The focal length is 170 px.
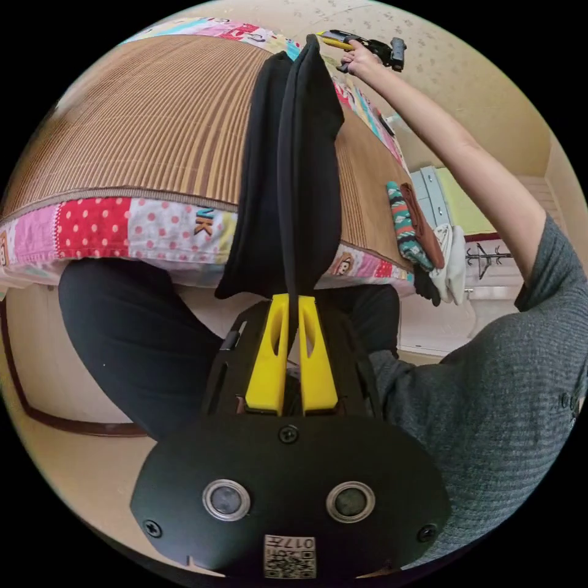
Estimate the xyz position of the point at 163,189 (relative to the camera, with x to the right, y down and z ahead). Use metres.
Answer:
(-0.184, -0.153, 0.167)

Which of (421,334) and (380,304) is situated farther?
(421,334)

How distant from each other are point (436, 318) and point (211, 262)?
2.95m

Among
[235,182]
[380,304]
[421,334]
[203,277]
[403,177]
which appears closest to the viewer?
[235,182]

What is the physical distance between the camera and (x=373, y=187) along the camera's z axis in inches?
22.73

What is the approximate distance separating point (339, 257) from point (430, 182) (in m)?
2.55

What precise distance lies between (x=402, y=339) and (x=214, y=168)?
3136 millimetres

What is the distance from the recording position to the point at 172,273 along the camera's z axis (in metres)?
0.28

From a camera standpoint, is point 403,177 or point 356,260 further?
point 403,177

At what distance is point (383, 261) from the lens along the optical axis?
54.9 centimetres

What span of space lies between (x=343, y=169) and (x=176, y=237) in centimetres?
51.5

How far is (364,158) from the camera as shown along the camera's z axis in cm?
55.9

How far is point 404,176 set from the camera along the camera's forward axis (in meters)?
0.94

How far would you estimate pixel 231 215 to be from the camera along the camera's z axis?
0.802 ft

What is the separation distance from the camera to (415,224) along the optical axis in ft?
2.00

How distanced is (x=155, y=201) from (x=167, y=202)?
1.8cm

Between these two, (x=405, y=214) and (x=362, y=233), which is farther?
(x=405, y=214)

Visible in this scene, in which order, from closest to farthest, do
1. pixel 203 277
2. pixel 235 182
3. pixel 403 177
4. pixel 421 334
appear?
1. pixel 235 182
2. pixel 203 277
3. pixel 403 177
4. pixel 421 334

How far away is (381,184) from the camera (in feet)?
2.09

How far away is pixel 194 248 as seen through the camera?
9.11 inches

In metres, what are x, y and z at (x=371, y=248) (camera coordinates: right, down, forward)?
(0.236, -0.163, 0.502)

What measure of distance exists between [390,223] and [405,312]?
94.51 inches

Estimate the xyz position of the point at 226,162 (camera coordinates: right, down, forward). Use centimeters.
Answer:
(-11.9, -23.4, 22.3)
